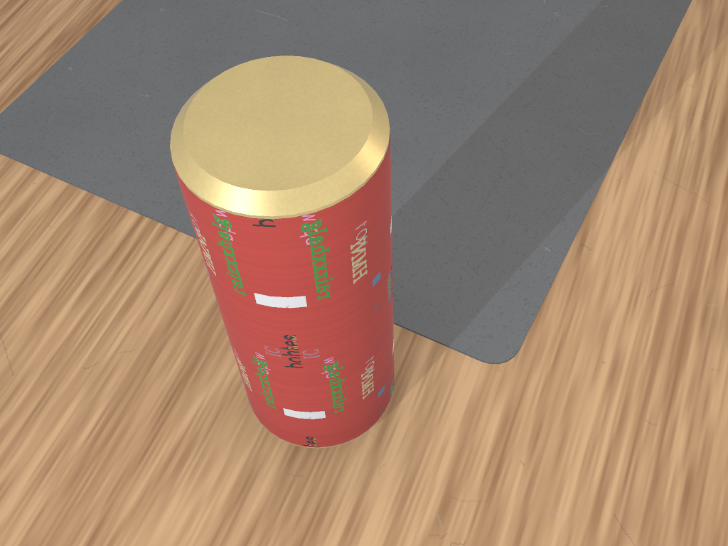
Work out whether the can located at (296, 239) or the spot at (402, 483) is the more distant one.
My answer is the spot at (402, 483).

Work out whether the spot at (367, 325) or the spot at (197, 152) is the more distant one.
My answer is the spot at (367, 325).

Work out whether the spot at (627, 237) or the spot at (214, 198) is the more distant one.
My answer is the spot at (627, 237).

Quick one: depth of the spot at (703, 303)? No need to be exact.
That's 33 cm.

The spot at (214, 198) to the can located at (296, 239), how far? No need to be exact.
It's about 2 cm.

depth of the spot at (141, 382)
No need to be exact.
Roughly 31 cm from the viewpoint.

